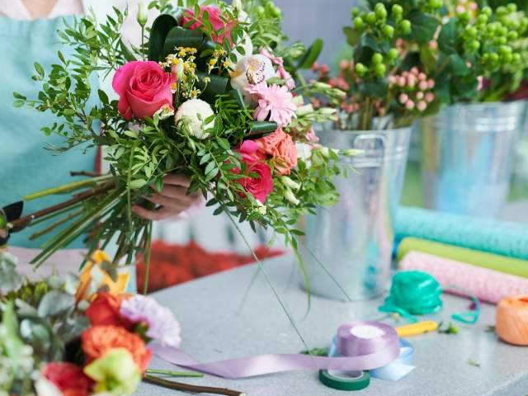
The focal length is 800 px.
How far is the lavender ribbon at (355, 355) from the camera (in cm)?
115.9
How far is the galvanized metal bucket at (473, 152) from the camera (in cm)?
190.8
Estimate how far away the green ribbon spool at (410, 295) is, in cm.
143.4
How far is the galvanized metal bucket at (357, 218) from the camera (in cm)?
149.8
